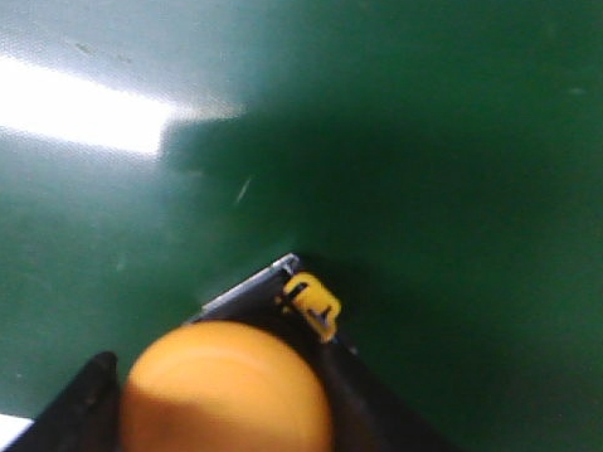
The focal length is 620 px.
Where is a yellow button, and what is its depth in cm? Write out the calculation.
Pixel: (225, 418)
Edges: (121, 429), (330, 429)
Apparent size = 330 - 121 = 209 px
True size ≈ 3.4 cm
Depth = focal length × true size / apparent size = 620 × 3.4 / 209 = 10.1 cm
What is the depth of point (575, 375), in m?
0.18
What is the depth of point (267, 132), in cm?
17.2
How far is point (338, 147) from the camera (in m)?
0.17
